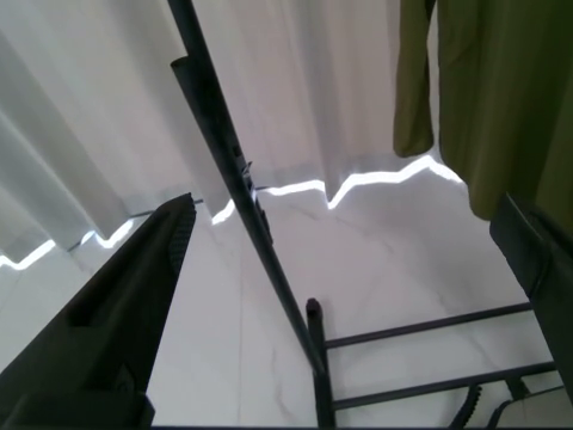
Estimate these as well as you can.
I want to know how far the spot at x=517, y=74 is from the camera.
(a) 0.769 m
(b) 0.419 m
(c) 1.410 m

(b) 0.419 m

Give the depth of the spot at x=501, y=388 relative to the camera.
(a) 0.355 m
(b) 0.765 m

(b) 0.765 m

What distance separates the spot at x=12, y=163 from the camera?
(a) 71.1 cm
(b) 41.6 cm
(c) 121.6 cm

(c) 121.6 cm

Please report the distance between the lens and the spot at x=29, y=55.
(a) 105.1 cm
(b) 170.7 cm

(a) 105.1 cm

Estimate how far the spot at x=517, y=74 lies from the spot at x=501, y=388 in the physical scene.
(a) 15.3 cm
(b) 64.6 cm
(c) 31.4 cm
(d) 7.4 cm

(b) 64.6 cm

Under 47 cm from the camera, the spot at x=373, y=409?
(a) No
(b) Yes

(a) No

